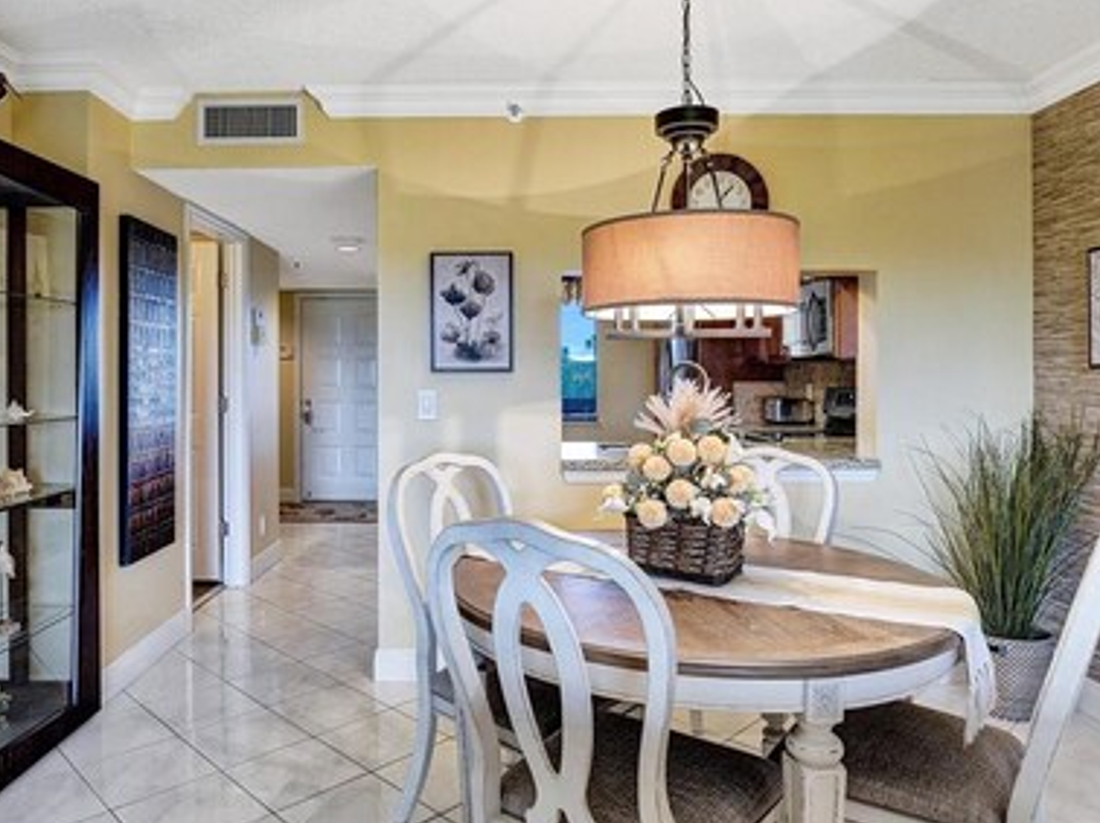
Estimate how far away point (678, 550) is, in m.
1.941
